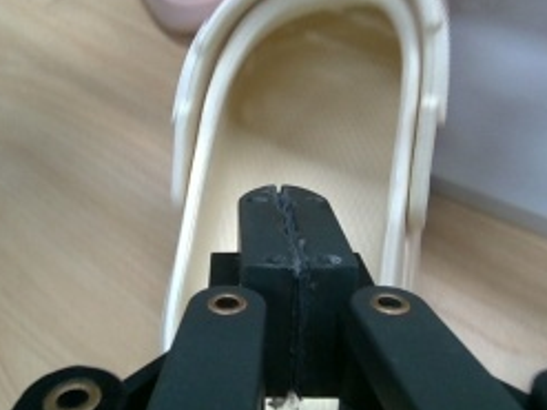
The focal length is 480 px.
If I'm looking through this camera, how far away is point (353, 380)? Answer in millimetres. about 75 millimetres
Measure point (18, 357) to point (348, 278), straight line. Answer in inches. about 8 inches
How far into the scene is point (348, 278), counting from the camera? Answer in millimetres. about 79 millimetres
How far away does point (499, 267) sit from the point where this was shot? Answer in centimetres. about 21 centimetres
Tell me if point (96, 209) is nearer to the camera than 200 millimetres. no
